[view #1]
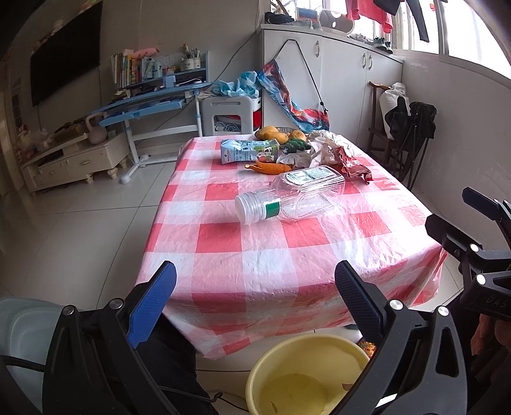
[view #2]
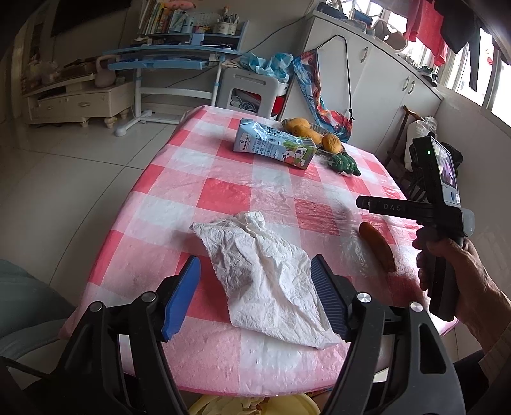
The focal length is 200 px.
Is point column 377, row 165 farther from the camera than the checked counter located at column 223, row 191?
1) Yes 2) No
1) Yes
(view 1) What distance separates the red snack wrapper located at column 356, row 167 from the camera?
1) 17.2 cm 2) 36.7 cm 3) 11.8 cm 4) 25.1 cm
2) 36.7 cm
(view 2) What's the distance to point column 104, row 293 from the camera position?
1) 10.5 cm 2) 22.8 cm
1) 10.5 cm
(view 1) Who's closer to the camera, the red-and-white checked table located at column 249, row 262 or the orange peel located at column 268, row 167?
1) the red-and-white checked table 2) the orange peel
1) the red-and-white checked table
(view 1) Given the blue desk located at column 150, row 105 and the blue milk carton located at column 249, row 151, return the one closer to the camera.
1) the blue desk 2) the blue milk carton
2) the blue milk carton
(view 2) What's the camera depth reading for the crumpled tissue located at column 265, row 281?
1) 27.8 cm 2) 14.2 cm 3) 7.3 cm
2) 14.2 cm
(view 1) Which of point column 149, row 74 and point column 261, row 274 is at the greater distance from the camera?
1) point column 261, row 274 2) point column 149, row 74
2) point column 149, row 74
